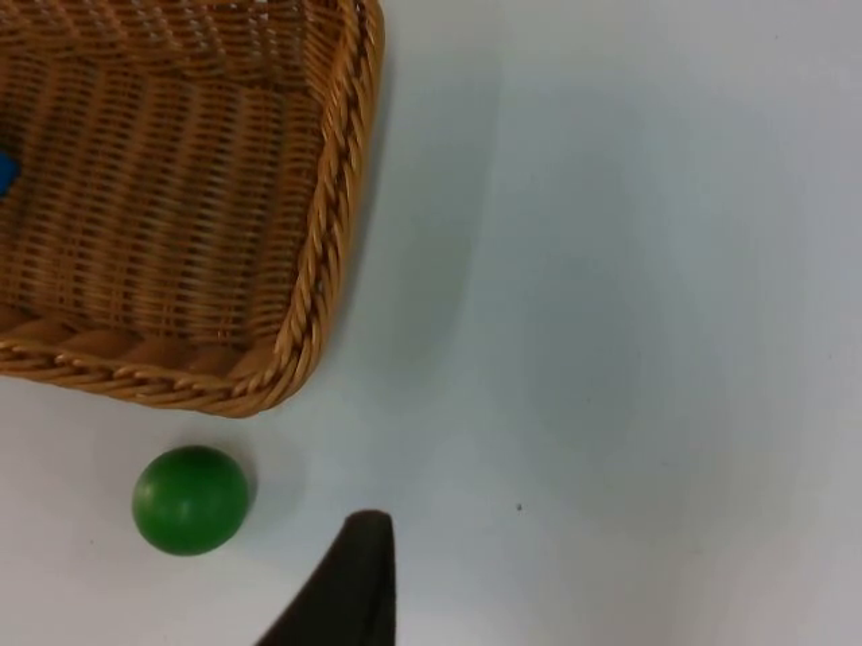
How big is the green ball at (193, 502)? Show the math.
Real span: about 4.4 cm
Endpoints: (152, 461), (230, 539)
Span in pixels = sqrt((230 - 152)^2 + (539 - 461)^2) = 110 px
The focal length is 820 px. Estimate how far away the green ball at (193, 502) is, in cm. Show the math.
Distance from the camera = focal length * real span / span in pixels = 820 * 4.4 / 110 = 32.8 cm
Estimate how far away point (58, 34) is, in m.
0.385
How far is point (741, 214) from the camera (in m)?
0.373
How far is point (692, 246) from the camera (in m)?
0.370
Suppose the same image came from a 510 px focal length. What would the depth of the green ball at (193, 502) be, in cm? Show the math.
Distance from the camera = focal length * real span / span in pixels = 510 * 4.4 / 110 = 20.4 cm
